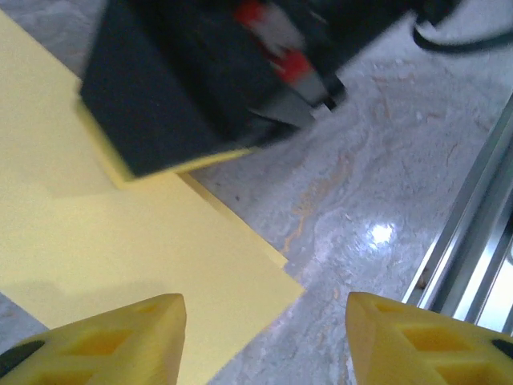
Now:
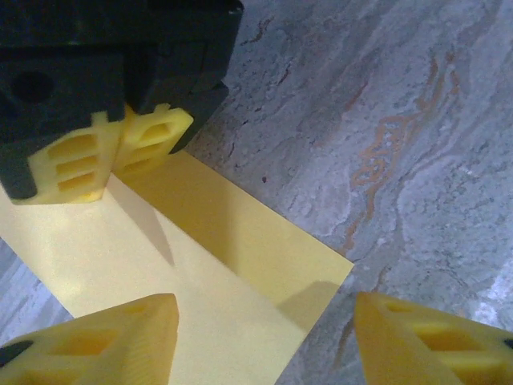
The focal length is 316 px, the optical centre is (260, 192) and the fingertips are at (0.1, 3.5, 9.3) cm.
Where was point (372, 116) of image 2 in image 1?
[308, 175]
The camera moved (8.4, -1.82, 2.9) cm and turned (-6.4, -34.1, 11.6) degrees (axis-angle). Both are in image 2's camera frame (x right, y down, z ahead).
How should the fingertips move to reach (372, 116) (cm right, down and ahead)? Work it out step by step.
Same point in image 1: (308, 175)
Lens distortion: small
With the camera's turn undone = (308, 175) rotated by (6.4, 34.1, -11.6) degrees = (542, 89)
Parallax in x = 542 - 372 = 170 px
Pixels from centre = 542 - 260 = 282 px
Depth = (focal length * move right - pixels from centre * move ahead) / parallax = (316 * 8.4 - 282 * 2.9) / 170 = (2654.4 - 817.8) / 170 = 1836.6 / 170 = 10.8 cm
Right of the camera = (x - centre x) * depth / focal length = (372 - 260) * 10.8 / 316 = 3.8 cm
Down from the camera = (y - centre y) * depth / focal length = (116 - 192) * 10.8 / 316 = -2.6 cm
Offset = (right, down, depth) - fingertips = (3.8, -2.6, 10.8) - (0.1, 3.5, 9.3) = (3.7, -6.1, 1.5) cm
Between the fingers? no
